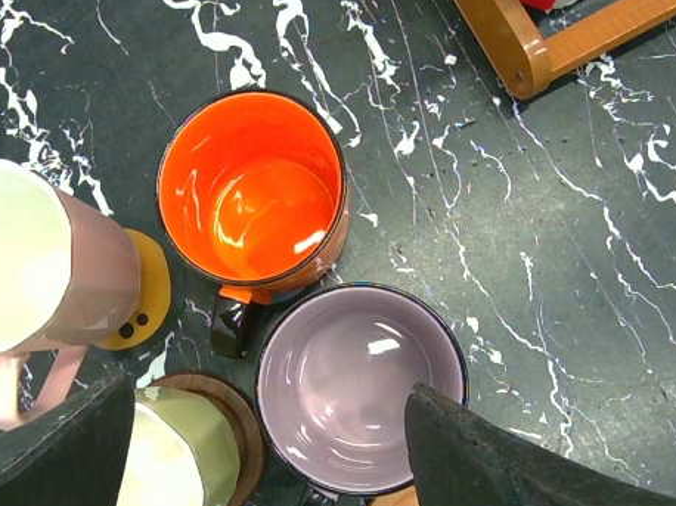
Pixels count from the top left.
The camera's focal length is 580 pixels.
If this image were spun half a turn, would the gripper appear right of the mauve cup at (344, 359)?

yes

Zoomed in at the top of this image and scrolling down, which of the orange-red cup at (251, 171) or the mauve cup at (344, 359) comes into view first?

the orange-red cup

